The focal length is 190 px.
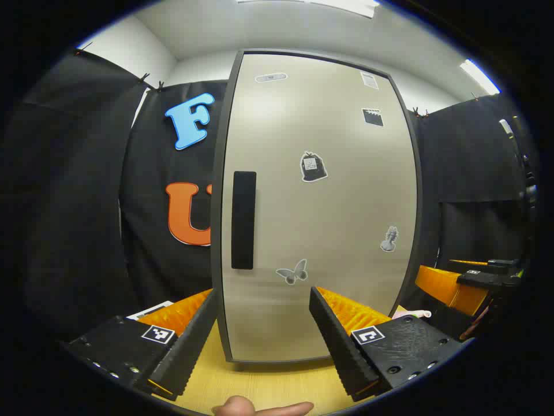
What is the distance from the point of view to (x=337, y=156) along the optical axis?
0.267 m

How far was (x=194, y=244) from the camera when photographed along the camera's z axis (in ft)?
2.254

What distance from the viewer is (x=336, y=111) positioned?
0.879 feet

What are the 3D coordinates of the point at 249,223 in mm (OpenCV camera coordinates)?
(-39, 25, 255)

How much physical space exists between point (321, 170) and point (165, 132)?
2.670 ft

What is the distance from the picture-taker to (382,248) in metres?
0.276

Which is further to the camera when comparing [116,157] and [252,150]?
[116,157]

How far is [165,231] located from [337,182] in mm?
716

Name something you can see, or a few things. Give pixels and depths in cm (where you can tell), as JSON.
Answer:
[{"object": "wooden table", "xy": [260, 387]}, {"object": "tall grey cabinet", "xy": [318, 202], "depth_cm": 26.5}, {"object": "black vertical handle", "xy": [243, 219], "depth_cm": 25.5}]

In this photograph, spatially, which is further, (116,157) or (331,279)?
(116,157)

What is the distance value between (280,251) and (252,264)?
1.88 inches

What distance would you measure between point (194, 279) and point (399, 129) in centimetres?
88.8

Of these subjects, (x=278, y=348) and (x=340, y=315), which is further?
(x=278, y=348)

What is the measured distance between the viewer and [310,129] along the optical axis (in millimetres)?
264

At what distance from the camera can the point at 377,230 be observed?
0.274 meters

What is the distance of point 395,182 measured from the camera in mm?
275

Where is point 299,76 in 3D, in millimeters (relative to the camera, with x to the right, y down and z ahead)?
(46, -283, 265)

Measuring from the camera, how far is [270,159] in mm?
260
